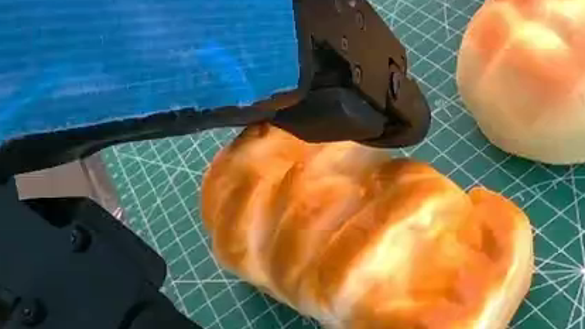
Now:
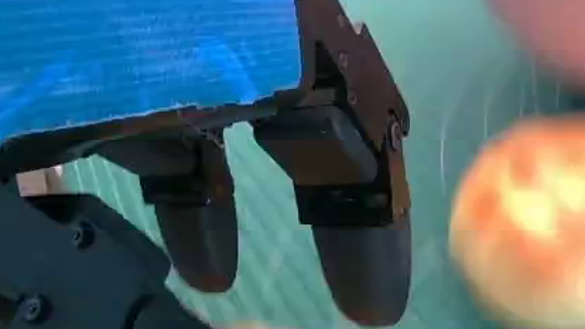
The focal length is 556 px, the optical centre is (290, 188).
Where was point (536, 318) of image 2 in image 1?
[547, 146]
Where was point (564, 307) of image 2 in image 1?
[573, 129]
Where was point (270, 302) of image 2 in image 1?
hidden
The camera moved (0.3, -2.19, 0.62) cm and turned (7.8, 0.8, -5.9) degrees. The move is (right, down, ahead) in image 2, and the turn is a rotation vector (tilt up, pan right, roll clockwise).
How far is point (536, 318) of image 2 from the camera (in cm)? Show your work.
In image 1: (547, 146)
Lens distortion: small
With the camera's turn undone = (547, 146) rotated by (-7.8, -0.8, 5.9) degrees = (537, 248)
Shift in y = 248 − 318 = -70 px
Pixels from centre = 248 − 188 = 60 px
Depth = (focal length × move down − pixels from centre × move ahead) / shift = (556 × (-2.19) − 60 × 0.62) / (-70) = (-1217.64 − 37.2) / (-70) = -1254.84 / (-70) = 17.9 cm
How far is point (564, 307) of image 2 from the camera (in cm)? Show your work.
In image 1: (573, 129)
Lens distortion: small
With the camera's turn undone = (573, 129) rotated by (-7.8, -0.8, 5.9) degrees = (563, 234)
Shift in y = 234 − 307 = -73 px
Pixels from centre = 234 − 188 = 46 px
Depth = (focal length × move down − pixels from centre × move ahead) / shift = (556 × (-2.19) − 46 × 0.62) / (-73) = (-1217.64 − 28.52) / (-73) = -1246.16 / (-73) = 17.1 cm
